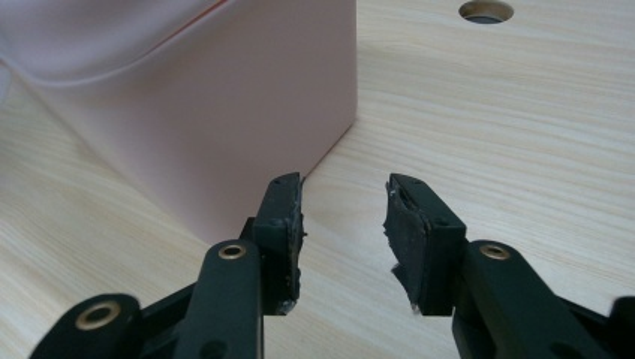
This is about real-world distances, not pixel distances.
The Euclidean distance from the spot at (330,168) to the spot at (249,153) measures 7.7 cm.
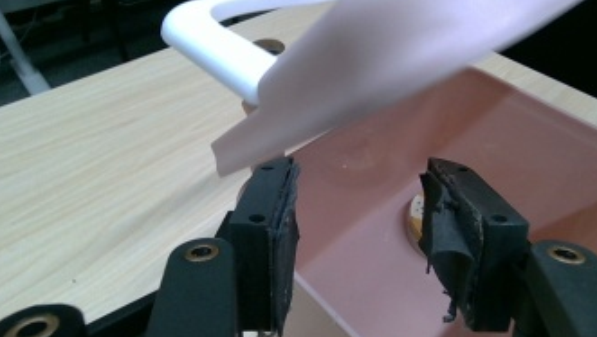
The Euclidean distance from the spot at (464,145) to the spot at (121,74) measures 41.3 cm.
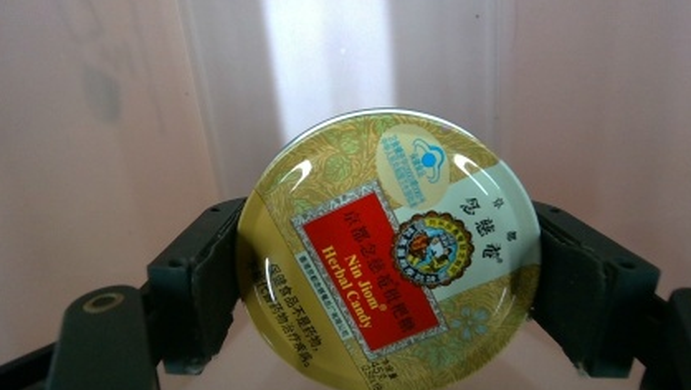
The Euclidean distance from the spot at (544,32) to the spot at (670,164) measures 9.6 cm.
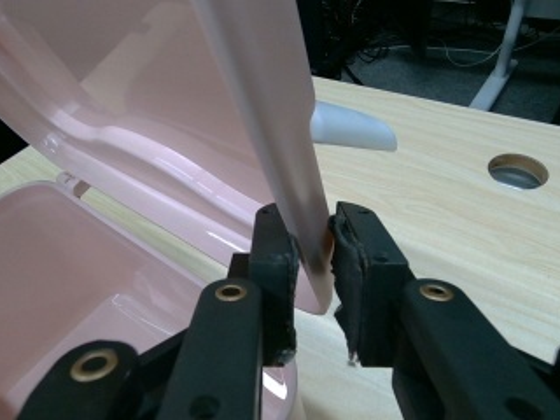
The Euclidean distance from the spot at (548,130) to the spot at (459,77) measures 137.3 cm.
